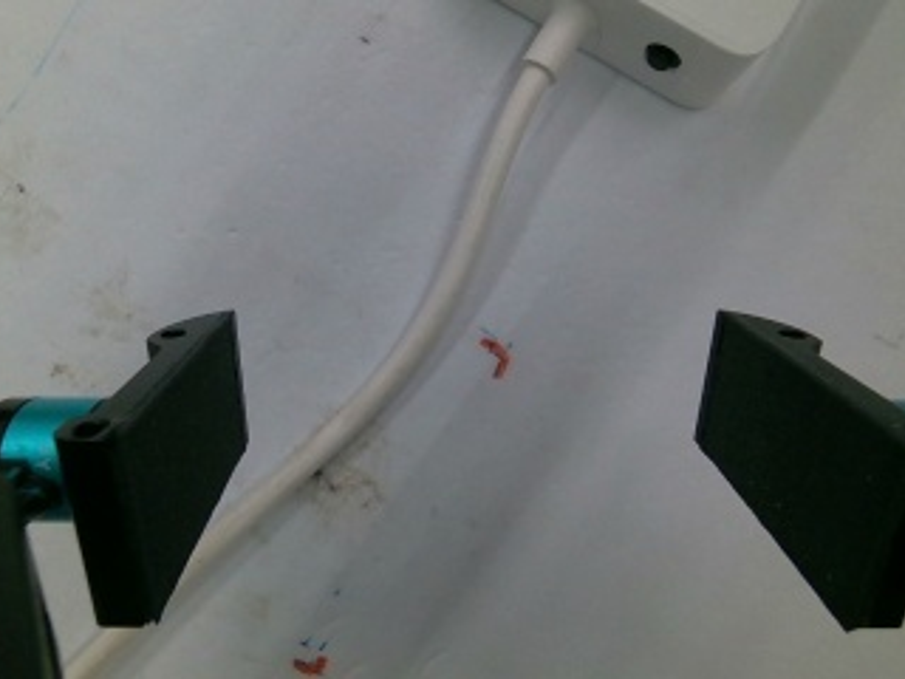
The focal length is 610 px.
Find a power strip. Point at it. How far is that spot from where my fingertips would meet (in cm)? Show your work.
Where the fingertips would meet: pixel (474, 374), depth ≈ 11.2 cm
Power strip: pixel (682, 43), depth ≈ 13.9 cm
Ahead = object depth - fingertip depth = 13.9 - 11.2 = 2.7 cm
Right of the fingertips ≈ 5.1 cm
Down from the fingertips ≈ -7.4 cm
Straight-line distance = √(ahead² + right² + down²) = √(2.7² + 5.1² + (-7.4)²) = 9.4 cm
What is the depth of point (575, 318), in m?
0.161
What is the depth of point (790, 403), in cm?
8.5
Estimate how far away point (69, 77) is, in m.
0.171
